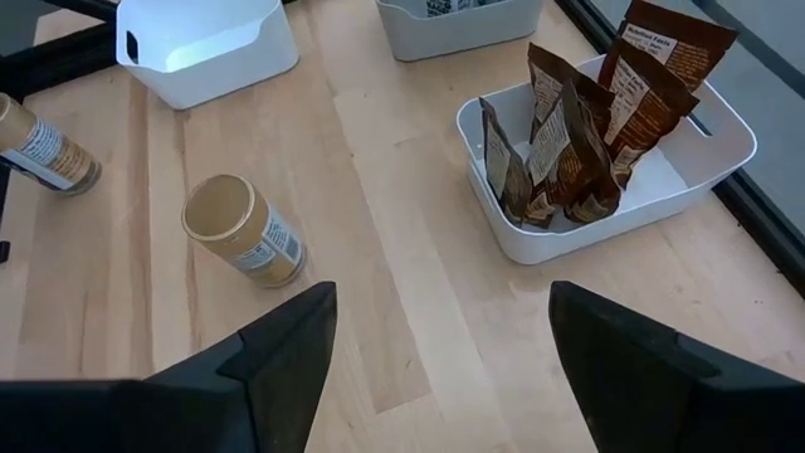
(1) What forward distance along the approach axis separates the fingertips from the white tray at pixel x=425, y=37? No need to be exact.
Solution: Approximately 40cm.
